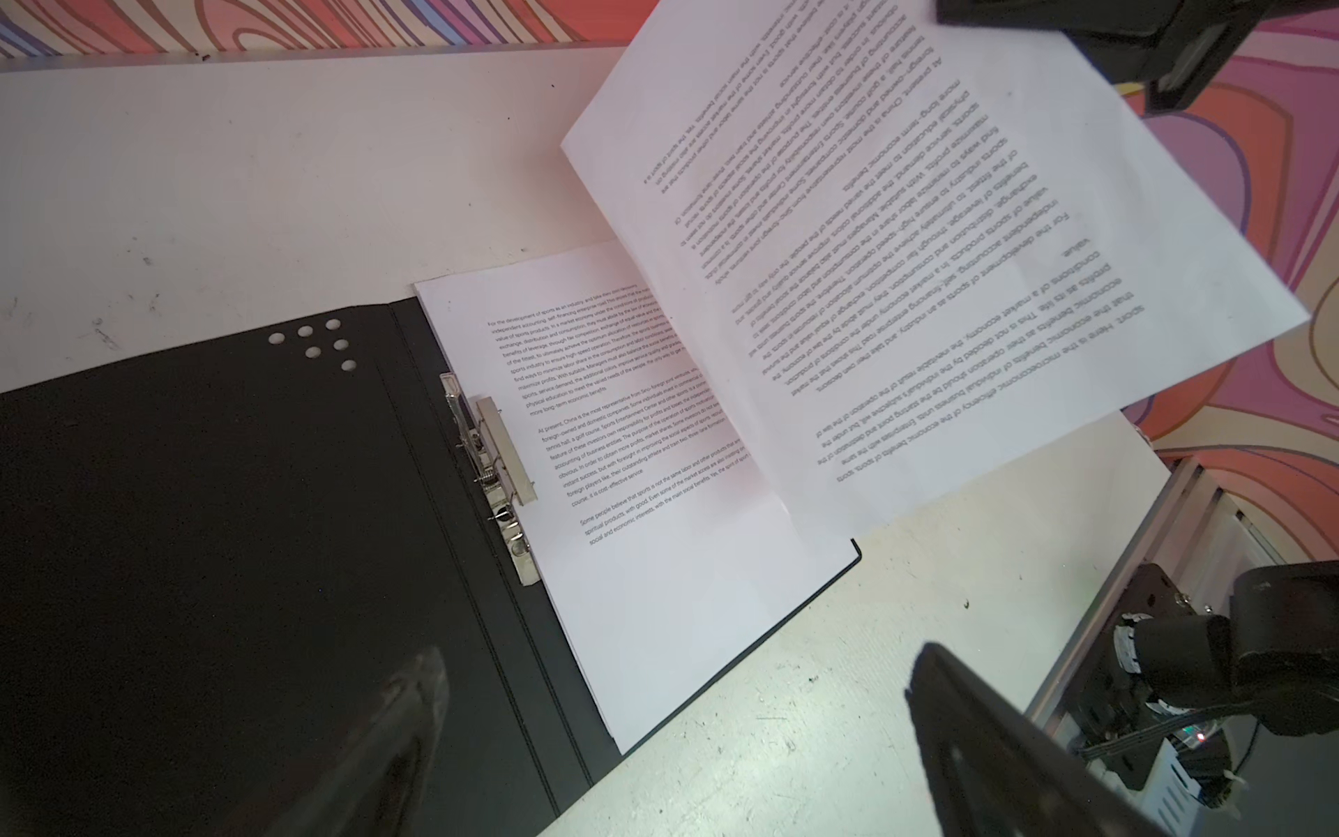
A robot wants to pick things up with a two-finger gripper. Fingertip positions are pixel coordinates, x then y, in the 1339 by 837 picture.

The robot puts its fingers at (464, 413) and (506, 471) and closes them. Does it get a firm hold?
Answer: No

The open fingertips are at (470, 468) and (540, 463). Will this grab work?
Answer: Yes

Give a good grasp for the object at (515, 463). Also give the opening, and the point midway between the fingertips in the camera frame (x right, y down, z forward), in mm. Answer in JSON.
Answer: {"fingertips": [[447, 456], [519, 428]], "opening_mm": 46, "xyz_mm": [-121, 18, 298]}

